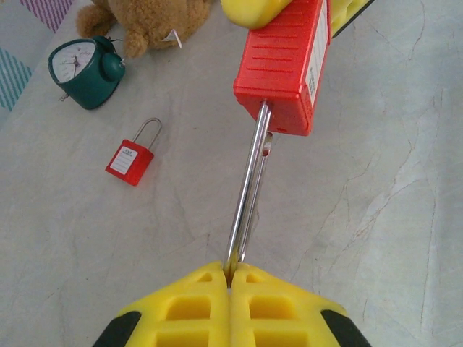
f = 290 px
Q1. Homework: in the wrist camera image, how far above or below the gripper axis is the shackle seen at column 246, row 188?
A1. 32mm up

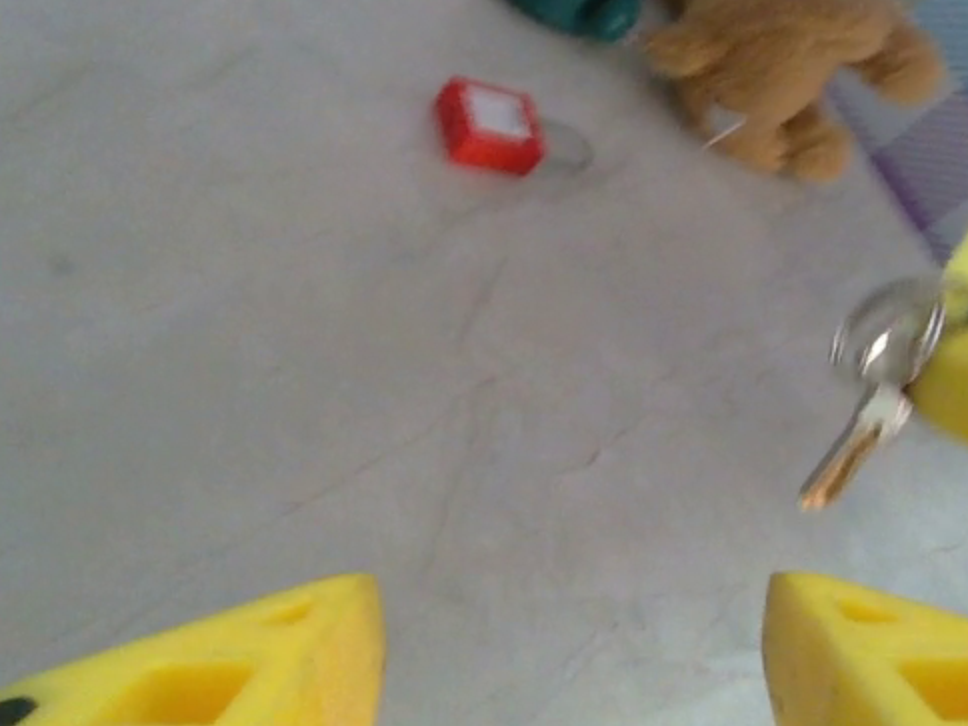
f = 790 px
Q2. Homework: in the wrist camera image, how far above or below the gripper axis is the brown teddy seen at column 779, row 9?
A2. 36mm up

